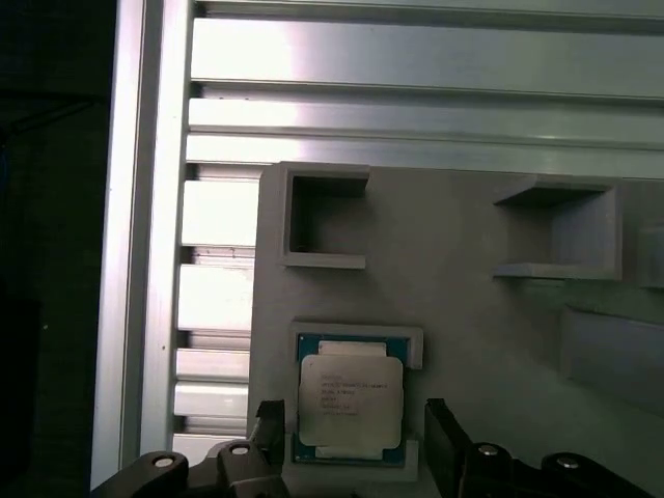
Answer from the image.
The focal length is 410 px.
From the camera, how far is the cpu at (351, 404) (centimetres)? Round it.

17 centimeters

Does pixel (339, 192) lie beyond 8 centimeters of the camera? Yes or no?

yes

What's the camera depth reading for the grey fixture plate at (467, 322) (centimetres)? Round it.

19 centimeters

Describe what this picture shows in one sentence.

A black robot gripper is positioned around a computer processor held in a grey fixture with raised holders, which sits on a ridged silver metal surface.

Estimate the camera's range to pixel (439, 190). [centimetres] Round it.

19 centimeters

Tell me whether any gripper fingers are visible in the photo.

Yes, black gripper fingers are visible along the bottom edge.

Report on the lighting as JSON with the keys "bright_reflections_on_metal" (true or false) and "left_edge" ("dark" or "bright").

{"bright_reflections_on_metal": true, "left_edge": "dark"}

